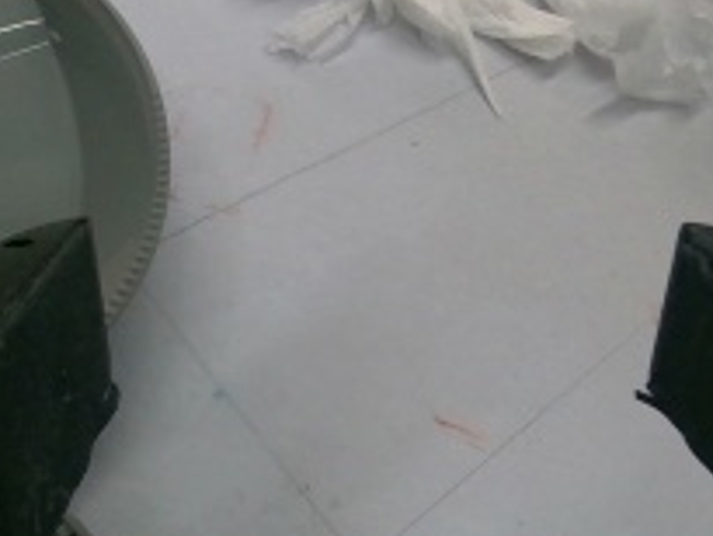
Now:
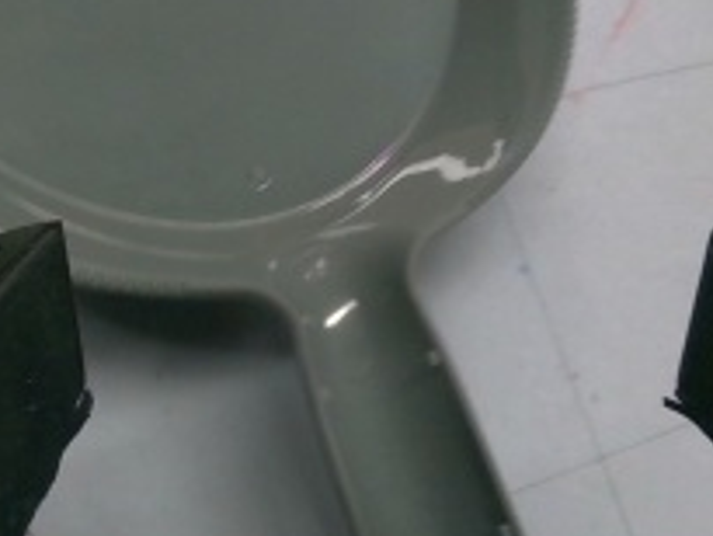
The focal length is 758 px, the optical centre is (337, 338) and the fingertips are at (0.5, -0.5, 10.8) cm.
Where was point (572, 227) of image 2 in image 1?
[261, 336]
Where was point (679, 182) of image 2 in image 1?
[363, 257]
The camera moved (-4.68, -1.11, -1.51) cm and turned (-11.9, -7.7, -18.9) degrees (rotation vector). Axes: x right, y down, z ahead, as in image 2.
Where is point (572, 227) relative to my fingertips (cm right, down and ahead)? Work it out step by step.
Same point in image 1: (261, 336)
Lens distortion: small
With the camera's turn undone = (261, 336) rotated by (11.9, 7.7, 18.9) degrees = (392, 171)
Disparity in x = 392 - 572 = -180 px
Pixels from centre = 392 - 337 = 55 px
Depth = (focal length × move right - pixels from centre × move ahead) / disparity = (758 × (-4.68) - 55 × (-1.51)) / (-180) = (-3547.44 - (-83.05)) / (-180) = -3464.39 / (-180) = 19.2 cm
Right of the camera = (x - centre x) × depth / focal length = (572 - 337) × 19.2 / 758 = 6.0 cm
Down from the camera = (y - centre y) × depth / focal length = (227 - 338) × 19.2 / 758 = -2.8 cm
Offset = (right, down, depth) - fingertips = (6.0, -2.8, 19.2) - (0.5, -0.5, 10.8) = (5.5, -2.3, 8.4) cm
Would closing now pinch that exact spot? no
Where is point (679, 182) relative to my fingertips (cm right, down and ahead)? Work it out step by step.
Same point in image 1: (363, 257)
Lens distortion: small
With the camera's turn undone = (363, 257) rotated by (11.9, 7.7, 18.9) degrees = (521, 123)
Disparity in x = 521 - 679 = -158 px
Pixels from centre = 521 - 337 = 184 px
Depth = (focal length × move right - pixels from centre × move ahead) / disparity = (758 × (-4.68) - 184 × (-1.51)) / (-158) = (-3547.44 - (-277.84)) / (-158) = -3269.6 / (-158) = 20.7 cm
Right of the camera = (x - centre x) × depth / focal length = (679 - 337) × 20.7 / 758 = 9.3 cm
Down from the camera = (y - centre y) × depth / focal length = (182 - 338) × 20.7 / 758 = -4.3 cm
Offset = (right, down, depth) - fingertips = (9.3, -4.3, 20.7) - (0.5, -0.5, 10.8) = (8.8, -3.8, 9.9) cm
Would closing now pinch that exact spot? no
